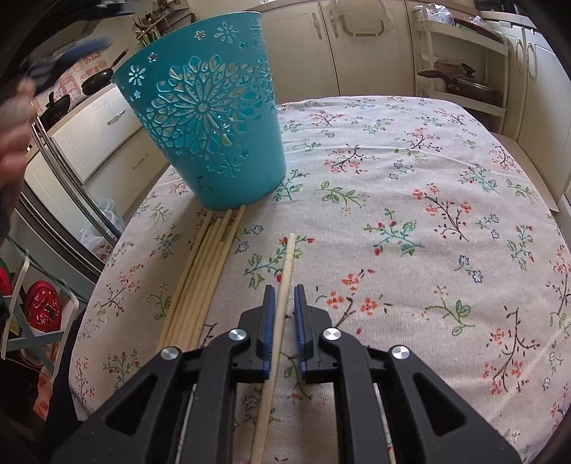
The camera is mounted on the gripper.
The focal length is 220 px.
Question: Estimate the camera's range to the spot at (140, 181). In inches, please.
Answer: 43.1

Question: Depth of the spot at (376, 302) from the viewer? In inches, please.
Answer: 4.5

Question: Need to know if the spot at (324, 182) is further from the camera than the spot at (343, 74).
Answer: No.

